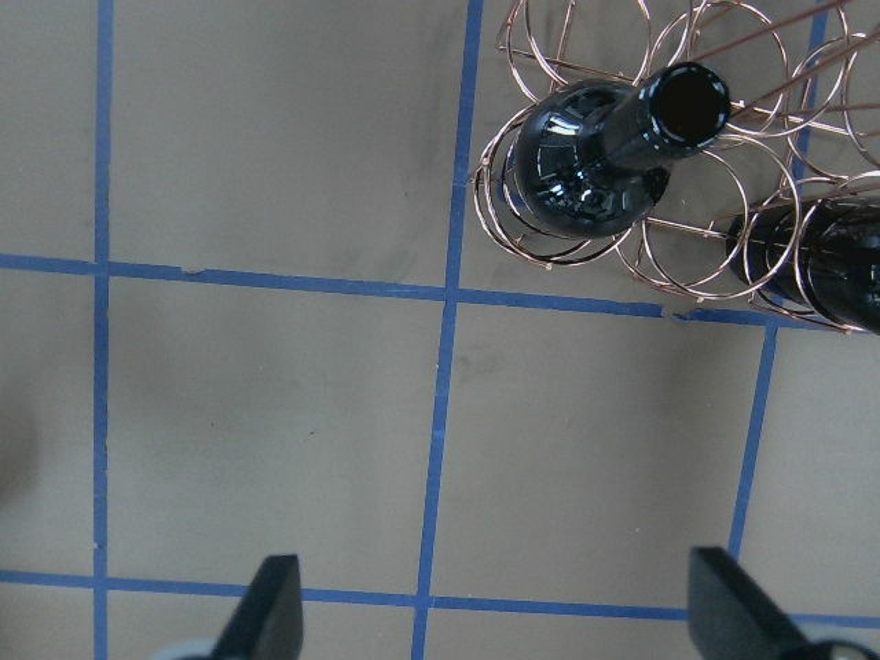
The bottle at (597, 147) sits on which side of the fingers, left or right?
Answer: right
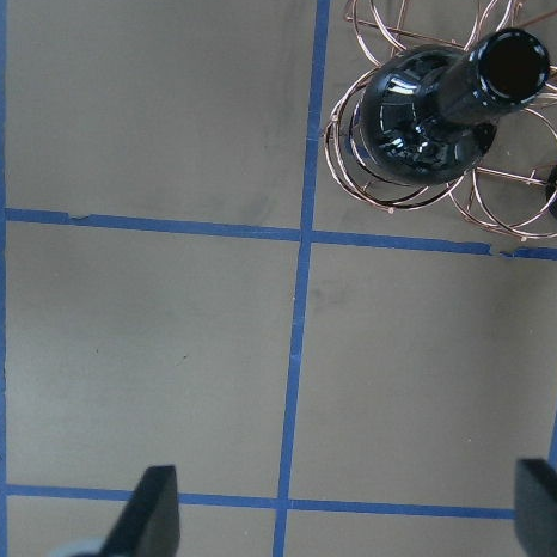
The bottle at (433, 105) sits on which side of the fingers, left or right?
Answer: right
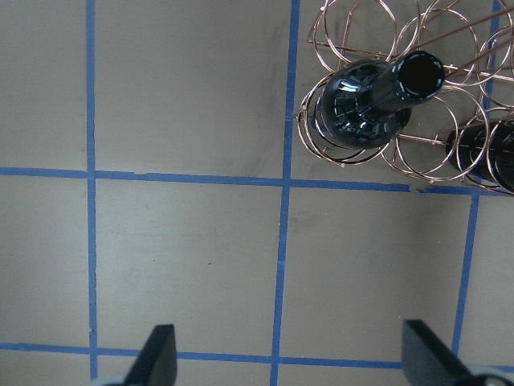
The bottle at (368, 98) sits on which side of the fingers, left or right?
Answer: right
